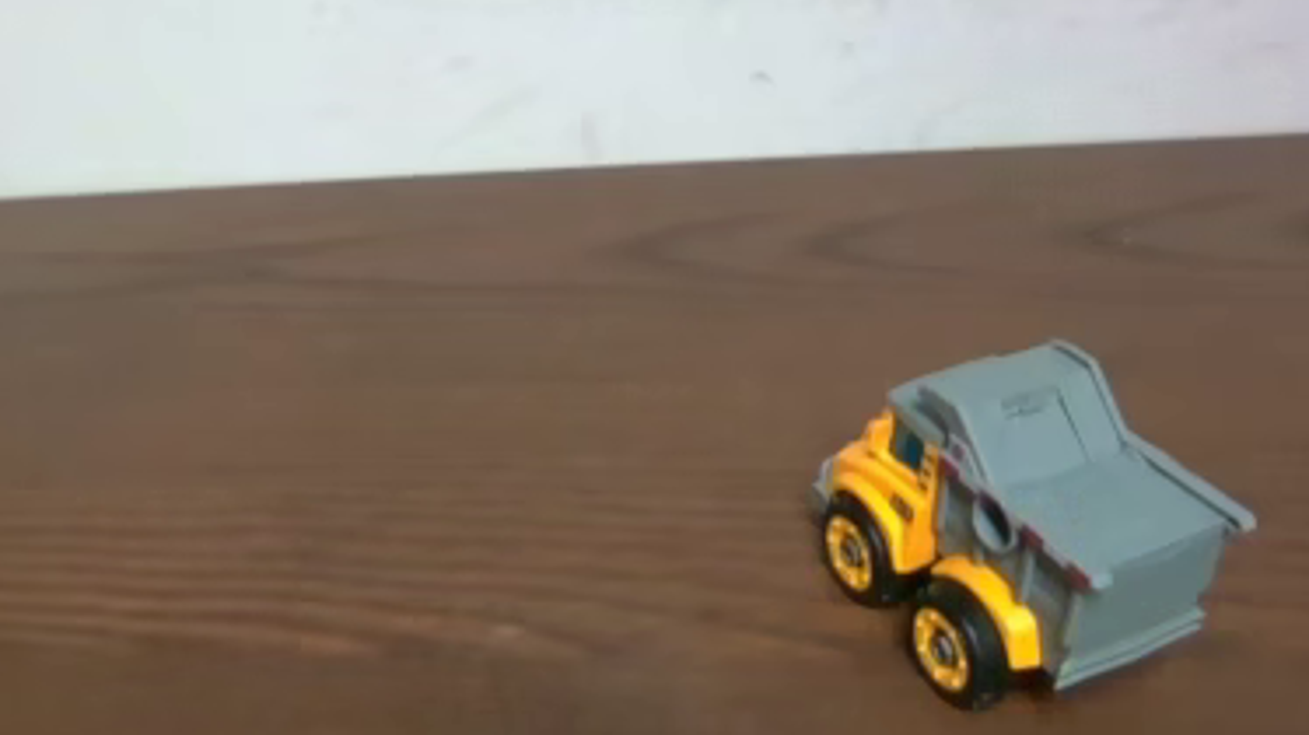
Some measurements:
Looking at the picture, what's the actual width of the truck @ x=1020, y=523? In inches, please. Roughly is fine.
Approximately 3 in.

